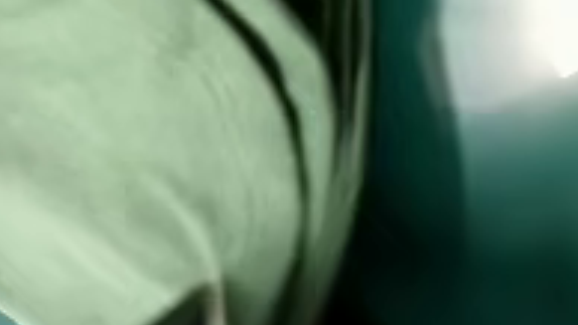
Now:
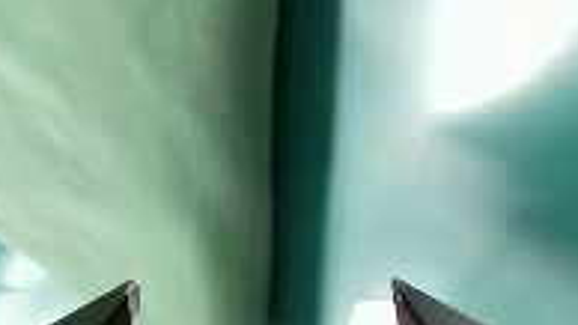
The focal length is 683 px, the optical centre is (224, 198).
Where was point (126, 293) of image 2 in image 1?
on the gripper
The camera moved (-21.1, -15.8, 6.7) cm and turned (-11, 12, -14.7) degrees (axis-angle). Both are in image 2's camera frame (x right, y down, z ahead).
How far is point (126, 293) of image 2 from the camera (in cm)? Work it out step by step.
Same point in image 1: it moves with the camera, so can't triangulate
Estimated depth ≈ 15.9 cm
